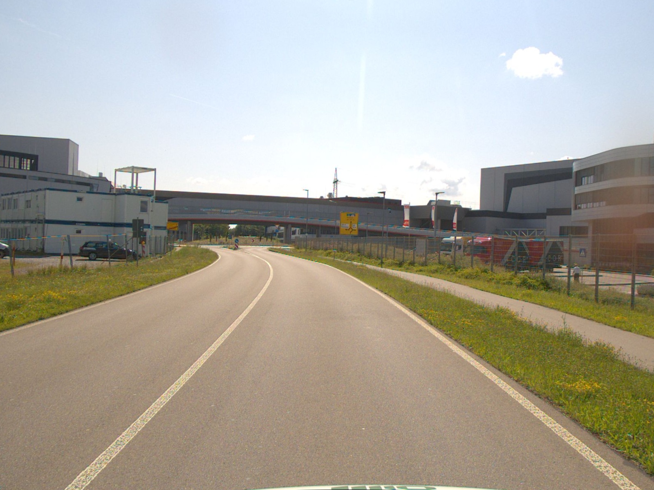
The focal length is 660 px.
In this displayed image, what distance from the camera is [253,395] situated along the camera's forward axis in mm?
6681

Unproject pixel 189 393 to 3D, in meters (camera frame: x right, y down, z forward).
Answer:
(-1.39, 1.44, 6.75)

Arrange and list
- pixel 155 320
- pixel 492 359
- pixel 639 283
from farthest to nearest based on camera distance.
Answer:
1. pixel 639 283
2. pixel 155 320
3. pixel 492 359

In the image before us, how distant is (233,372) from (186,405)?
61.8 inches

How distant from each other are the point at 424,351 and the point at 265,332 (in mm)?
3081

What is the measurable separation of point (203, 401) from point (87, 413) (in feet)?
3.51

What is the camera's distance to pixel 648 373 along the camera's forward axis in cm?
842

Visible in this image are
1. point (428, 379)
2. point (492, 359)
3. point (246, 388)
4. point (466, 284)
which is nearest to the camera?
point (246, 388)

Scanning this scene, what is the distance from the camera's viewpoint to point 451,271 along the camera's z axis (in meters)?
34.5

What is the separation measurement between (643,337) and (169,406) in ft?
32.4

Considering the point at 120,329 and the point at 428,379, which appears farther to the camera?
the point at 120,329

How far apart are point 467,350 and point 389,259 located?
129ft

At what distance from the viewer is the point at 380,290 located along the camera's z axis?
21.5 metres

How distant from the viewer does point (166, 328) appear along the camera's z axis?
11798 mm

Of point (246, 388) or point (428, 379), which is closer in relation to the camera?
point (246, 388)

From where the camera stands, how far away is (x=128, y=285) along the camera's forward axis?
65.7 ft

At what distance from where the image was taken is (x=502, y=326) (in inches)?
509

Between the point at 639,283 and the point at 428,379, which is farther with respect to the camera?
the point at 639,283

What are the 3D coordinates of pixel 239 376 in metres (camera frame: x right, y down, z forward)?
(-1.00, 1.43, 7.57)

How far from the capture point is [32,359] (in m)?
8.78

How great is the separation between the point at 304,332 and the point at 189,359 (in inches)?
117

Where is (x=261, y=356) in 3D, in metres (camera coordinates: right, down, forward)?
(-0.88, 1.43, 8.89)

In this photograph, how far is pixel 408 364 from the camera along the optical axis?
844cm
